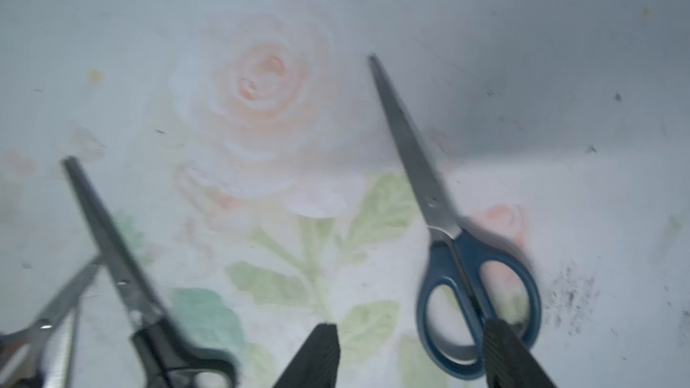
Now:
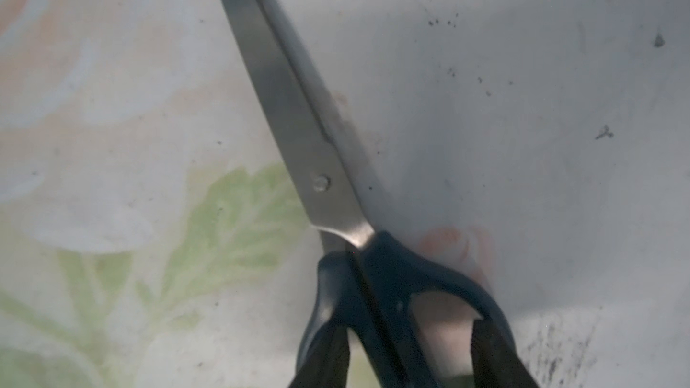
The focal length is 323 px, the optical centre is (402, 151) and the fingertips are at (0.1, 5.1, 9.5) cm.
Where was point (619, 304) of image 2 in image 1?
[611, 257]
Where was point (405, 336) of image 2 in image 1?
[478, 285]
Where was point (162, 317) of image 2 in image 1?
[346, 255]
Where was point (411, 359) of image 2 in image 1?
[482, 298]
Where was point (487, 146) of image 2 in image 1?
[522, 158]
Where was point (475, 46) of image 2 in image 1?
[512, 104]
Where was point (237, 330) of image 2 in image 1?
[385, 264]
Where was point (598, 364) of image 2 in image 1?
[601, 295]
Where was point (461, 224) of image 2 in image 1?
[509, 203]
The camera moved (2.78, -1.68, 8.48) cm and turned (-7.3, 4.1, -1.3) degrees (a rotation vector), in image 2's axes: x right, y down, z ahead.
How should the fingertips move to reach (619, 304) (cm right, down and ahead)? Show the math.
Match in image 1: (611, 257)
Lens distortion: small
Corrected for the turn = (611, 257) rotated by (7.3, -4.1, 1.3) degrees = (572, 214)
Parallax in y = 214 - 304 = -90 px
Pixels from centre = 214 - 151 = 63 px
Depth = (focal length × move down - pixels from centre × move ahead) / parallax = (323 × (-1.68) - 63 × 8.48) / (-90) = (-542.64 - 534.24) / (-90) = -1076.88 / (-90) = 12.0 cm
Right of the camera ≈ 8.1 cm
Down from the camera ≈ 5.3 cm
From the fingertips = (right, down, depth) - fingertips = (8.1, 5.3, 12.0) - (0.1, 5.1, 9.5) = (8.0, 0.2, 2.5) cm
Is that point where the fingertips would close? no
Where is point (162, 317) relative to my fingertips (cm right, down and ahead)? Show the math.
Match in image 1: (346, 255)
Lens distortion: small
Corrected for the turn = (346, 255) rotated by (7.3, -4.1, 1.3) degrees = (322, 211)
Parallax in x = 322 - 162 = 160 px
Pixels from centre = 322 - 402 = -80 px
Depth = (focal length × move right - pixels from centre × move ahead) / parallax = (323 × 2.78 - (-80) × 8.48) / 160 = (897.94 - (-678.4)) / 160 = 1576.34 / 160 = 9.9 cm
Right of the camera ≈ -7.4 cm
Down from the camera ≈ 4.7 cm
From the fingertips = (right, down, depth) - fingertips = (-7.4, 4.7, 9.9) - (0.1, 5.1, 9.5) = (-7.5, -0.4, 0.4) cm
Is that point where the fingertips would close? no
